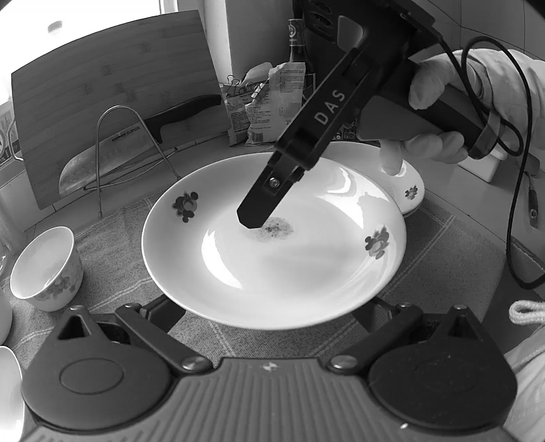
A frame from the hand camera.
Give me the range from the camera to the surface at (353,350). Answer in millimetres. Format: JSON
{"estimate_mm": 64}

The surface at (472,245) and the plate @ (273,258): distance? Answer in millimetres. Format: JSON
{"estimate_mm": 261}

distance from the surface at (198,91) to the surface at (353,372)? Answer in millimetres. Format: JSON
{"estimate_mm": 437}

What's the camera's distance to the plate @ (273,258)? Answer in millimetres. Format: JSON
{"estimate_mm": 173}

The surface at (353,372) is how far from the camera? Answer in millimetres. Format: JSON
{"estimate_mm": 55}

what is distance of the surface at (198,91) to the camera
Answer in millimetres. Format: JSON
{"estimate_mm": 374}

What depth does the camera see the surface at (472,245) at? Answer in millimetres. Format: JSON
{"estimate_mm": 244}

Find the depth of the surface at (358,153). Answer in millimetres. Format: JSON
{"estimate_mm": 373}

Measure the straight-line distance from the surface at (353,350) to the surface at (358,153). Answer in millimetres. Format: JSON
{"estimate_mm": 361}

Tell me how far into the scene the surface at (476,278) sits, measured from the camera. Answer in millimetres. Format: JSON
{"estimate_mm": 209}

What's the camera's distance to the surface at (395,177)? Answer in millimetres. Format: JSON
{"estimate_mm": 333}

